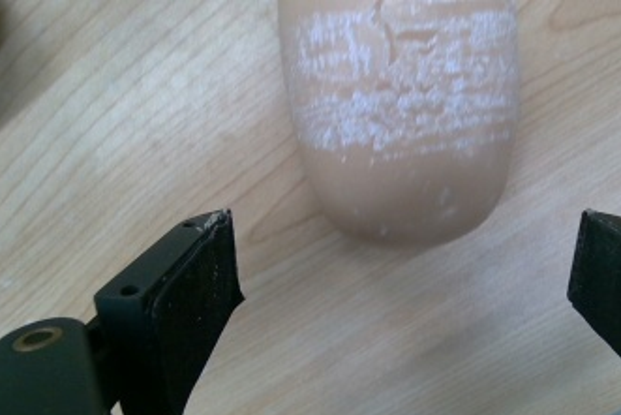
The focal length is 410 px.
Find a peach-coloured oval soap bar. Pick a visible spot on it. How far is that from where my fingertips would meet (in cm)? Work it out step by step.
Where the fingertips would meet: at (396, 252), depth ≈ 11.4 cm
Peach-coloured oval soap bar: at (402, 74), depth ≈ 9.1 cm
Forward = object depth − fingertip depth = 9.1 − 11.4 = -2.3 cm
Right of the fingertips ≈ -0.1 cm
Down from the fingertips ≈ -4.1 cm
Straight-line distance = √(forward² + right² + down²) = √((-2.3)² + (-0.1)² + (-4.1)²) = 4.7 cm
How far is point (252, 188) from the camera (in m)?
0.128
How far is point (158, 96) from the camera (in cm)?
12.1
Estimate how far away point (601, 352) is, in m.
0.140
